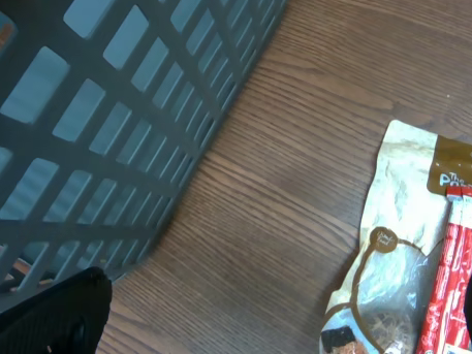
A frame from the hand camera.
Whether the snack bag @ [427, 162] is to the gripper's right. Yes.
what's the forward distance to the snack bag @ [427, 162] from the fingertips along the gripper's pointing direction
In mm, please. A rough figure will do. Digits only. 195
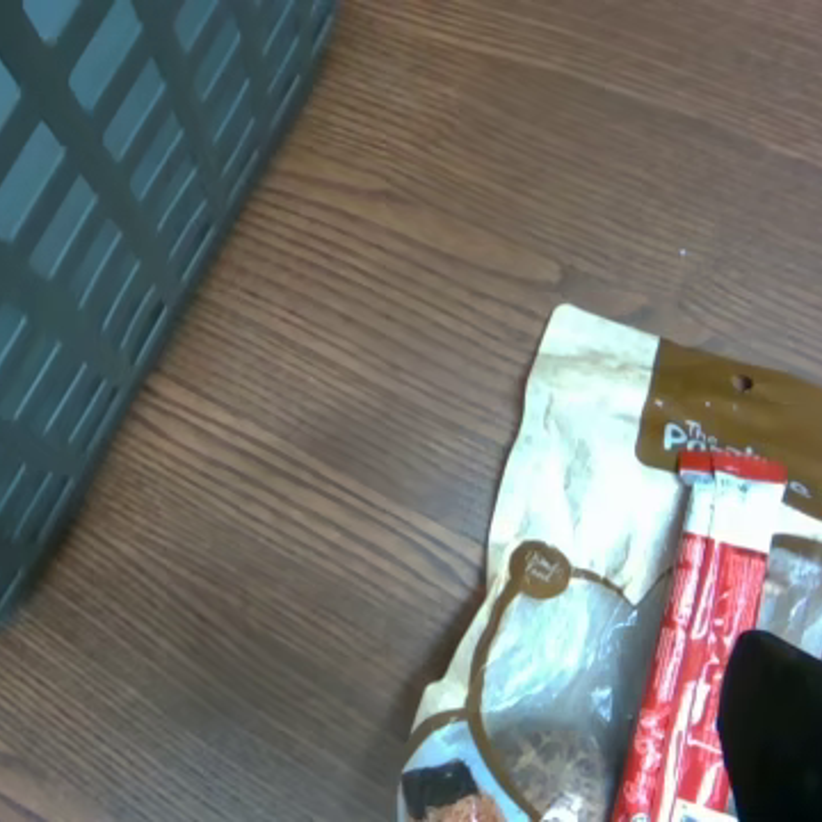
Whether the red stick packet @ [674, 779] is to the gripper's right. Yes.
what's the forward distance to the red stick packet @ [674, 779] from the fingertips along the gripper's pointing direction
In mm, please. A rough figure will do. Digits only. 88
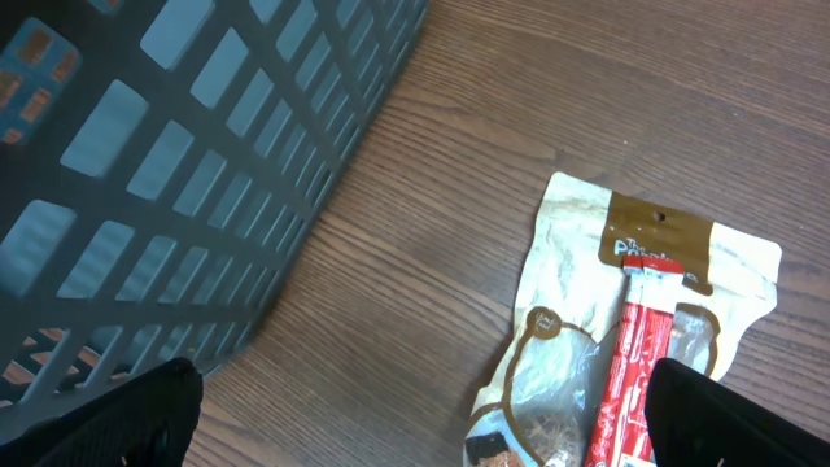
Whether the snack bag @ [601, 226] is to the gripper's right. Yes.
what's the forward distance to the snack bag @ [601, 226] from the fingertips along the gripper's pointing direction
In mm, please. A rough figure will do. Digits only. 194
